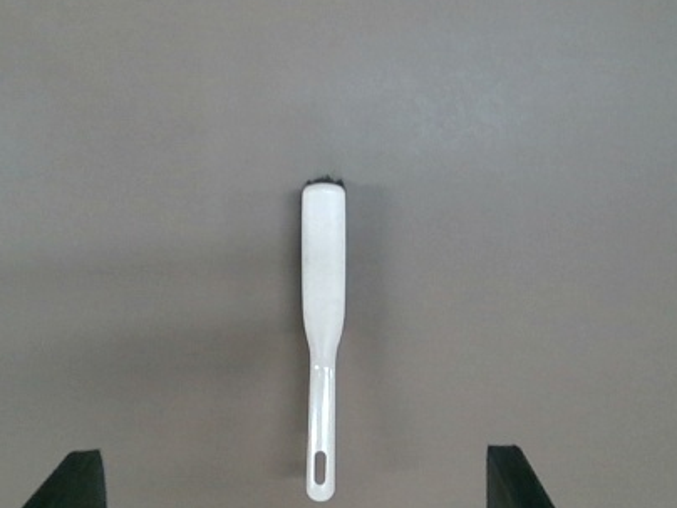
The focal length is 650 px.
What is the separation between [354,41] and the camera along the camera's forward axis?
0.591 metres

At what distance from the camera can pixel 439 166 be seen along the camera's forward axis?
607mm

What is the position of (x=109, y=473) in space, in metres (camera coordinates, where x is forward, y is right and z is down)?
(0.656, -0.228, 0.219)

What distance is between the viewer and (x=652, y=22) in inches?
23.04

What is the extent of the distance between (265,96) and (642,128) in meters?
0.354

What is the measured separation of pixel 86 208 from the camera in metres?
0.617

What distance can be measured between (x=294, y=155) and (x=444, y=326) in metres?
0.218

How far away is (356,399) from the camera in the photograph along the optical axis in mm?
642

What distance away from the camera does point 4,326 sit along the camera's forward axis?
63.5 cm

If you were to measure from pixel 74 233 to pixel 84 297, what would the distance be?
0.063 m

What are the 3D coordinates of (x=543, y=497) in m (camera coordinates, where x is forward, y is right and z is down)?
(0.147, 0.046, 0.054)

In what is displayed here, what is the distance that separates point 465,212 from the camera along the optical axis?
2.012ft

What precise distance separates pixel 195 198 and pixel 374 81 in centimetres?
20.2

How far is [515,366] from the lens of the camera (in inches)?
25.00

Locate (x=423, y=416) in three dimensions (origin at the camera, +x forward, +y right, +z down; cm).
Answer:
(64.4, 8.3, 15.9)

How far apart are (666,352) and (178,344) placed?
1.555 feet

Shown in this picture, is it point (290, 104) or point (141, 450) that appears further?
point (141, 450)

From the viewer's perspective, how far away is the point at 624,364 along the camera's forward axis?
24.94 inches

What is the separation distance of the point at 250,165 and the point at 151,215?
10.7 centimetres

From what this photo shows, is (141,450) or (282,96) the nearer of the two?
(282,96)

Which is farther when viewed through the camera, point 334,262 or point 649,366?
point 649,366
